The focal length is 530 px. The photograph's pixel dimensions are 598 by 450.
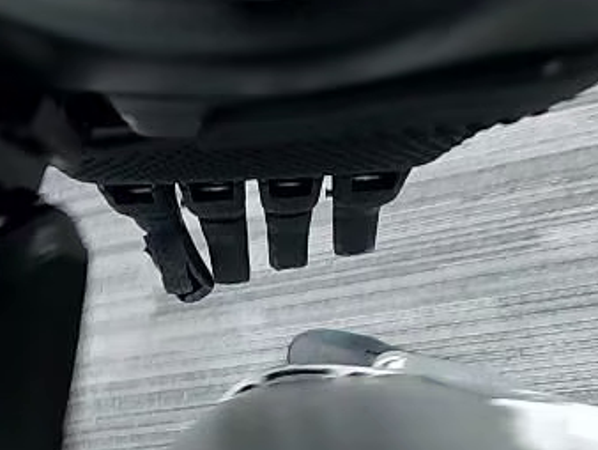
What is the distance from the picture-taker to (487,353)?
0.591m

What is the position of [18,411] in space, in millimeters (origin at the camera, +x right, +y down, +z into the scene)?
(-32, 21, 56)

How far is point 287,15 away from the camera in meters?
0.050

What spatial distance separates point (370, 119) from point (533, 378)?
0.592m

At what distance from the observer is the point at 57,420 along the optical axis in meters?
0.066

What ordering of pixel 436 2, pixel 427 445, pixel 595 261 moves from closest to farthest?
1. pixel 436 2
2. pixel 427 445
3. pixel 595 261

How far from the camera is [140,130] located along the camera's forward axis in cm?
6.1

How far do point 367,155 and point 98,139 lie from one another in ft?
0.114

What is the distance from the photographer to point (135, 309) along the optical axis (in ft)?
2.180

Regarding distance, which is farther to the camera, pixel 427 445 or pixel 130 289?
pixel 130 289

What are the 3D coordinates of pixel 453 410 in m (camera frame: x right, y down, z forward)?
(0.026, 0.032, 0.092)

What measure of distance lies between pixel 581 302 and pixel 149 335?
1.582 feet

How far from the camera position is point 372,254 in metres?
0.631

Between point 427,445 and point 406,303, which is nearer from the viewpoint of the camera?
point 427,445

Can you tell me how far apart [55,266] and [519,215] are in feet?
2.017

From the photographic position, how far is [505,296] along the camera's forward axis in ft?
1.972

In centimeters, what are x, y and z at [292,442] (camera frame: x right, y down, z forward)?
(-0.1, 3.2, 7.6)

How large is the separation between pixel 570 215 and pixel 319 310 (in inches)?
10.78

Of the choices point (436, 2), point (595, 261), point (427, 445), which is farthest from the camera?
point (595, 261)

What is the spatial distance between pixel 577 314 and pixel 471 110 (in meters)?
0.592

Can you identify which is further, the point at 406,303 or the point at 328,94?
the point at 406,303

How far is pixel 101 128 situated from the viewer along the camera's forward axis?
61 mm

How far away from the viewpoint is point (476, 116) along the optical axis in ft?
0.229
